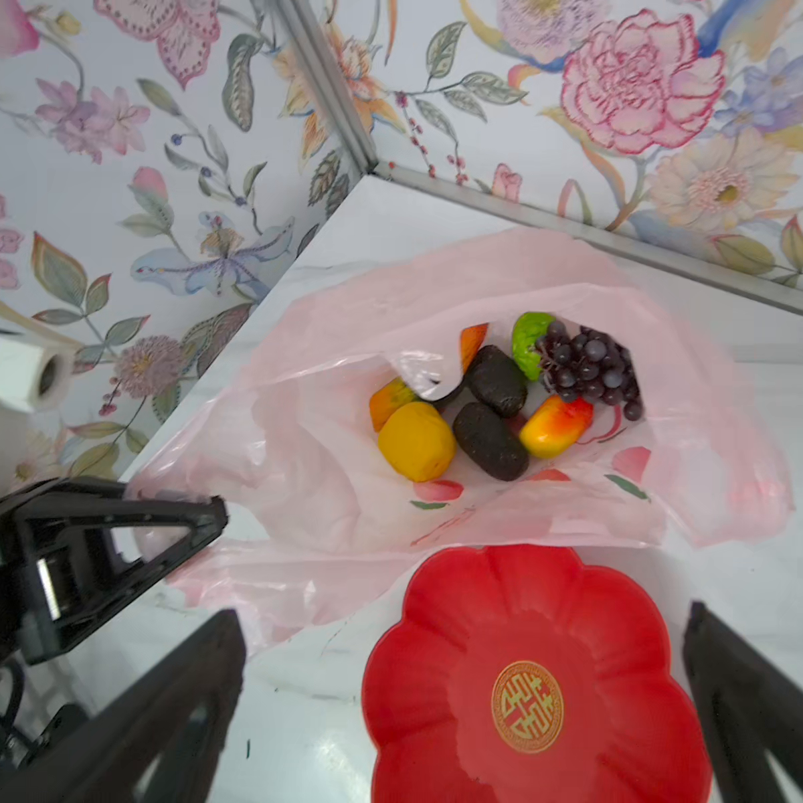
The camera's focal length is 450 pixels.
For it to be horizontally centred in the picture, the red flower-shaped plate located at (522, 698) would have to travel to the left.
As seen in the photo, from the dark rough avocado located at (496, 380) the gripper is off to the left.
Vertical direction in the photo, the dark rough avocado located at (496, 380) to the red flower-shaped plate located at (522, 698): down.
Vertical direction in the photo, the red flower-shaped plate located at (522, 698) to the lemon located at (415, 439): up.
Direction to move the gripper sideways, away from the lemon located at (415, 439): right.
